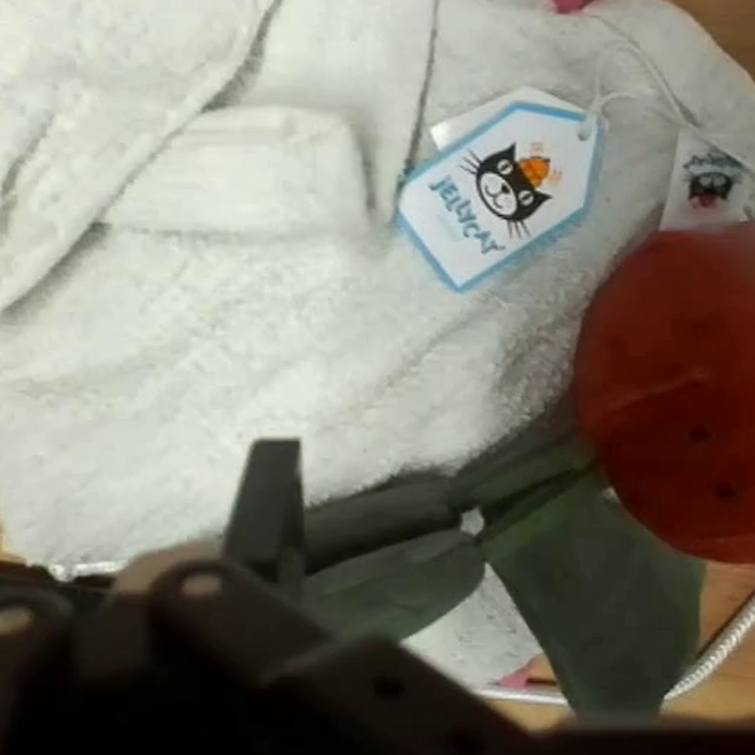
How far should the jaws open to grab the paper tag at pixel (x=487, y=200)? I need it in cm.
Approximately 4.9 centimeters
how far away is the paper tag at pixel (x=487, y=200) from the red ball at pixel (x=736, y=421)
I need it in cm.
Approximately 7.8 centimeters
